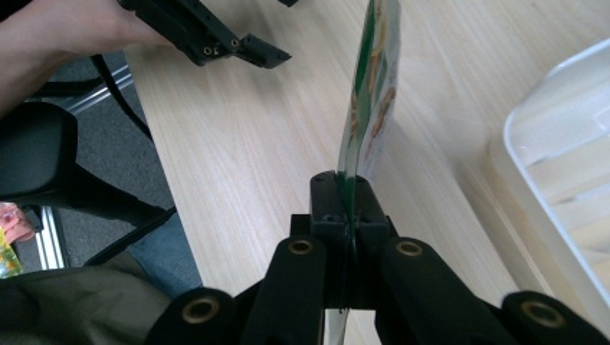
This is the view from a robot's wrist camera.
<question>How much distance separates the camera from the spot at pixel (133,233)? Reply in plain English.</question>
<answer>Seen from the camera, the spot at pixel (133,233) lies at a depth of 502 millimeters.</answer>
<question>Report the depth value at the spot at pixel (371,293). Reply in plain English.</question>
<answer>The distance from the camera to the spot at pixel (371,293) is 77 millimeters.</answer>
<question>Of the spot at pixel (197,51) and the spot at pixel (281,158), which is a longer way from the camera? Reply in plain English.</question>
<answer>Between the spot at pixel (197,51) and the spot at pixel (281,158), the greater distance from the camera belongs to the spot at pixel (281,158).</answer>
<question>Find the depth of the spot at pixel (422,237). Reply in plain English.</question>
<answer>The range from the camera to the spot at pixel (422,237) is 237 millimeters.</answer>
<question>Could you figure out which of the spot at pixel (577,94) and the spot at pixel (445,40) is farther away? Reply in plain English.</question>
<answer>Looking at the spot at pixel (577,94) and the spot at pixel (445,40), the one further back is the spot at pixel (445,40).</answer>
